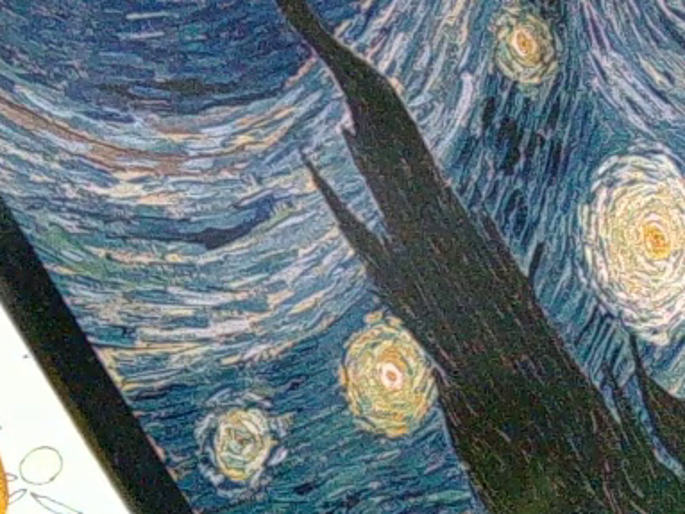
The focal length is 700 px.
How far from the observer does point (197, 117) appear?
118mm

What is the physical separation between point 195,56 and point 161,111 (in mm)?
12

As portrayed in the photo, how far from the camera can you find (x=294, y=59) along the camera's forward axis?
0.410ft

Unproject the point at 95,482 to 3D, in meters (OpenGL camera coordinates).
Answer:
(-0.055, -0.050, -0.157)

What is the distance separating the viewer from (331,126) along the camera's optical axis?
12.7 centimetres

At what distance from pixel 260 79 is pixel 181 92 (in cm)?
1.4

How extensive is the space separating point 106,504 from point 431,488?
0.076 metres

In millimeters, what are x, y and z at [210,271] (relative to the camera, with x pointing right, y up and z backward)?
(-22, -2, -116)

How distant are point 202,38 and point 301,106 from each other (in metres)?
0.021

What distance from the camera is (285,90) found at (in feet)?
0.406

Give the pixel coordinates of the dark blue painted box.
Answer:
(471, 133)

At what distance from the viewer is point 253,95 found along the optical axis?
12.2 centimetres

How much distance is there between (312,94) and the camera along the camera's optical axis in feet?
0.413

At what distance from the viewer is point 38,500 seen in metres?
0.152

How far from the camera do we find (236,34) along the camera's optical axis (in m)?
0.121
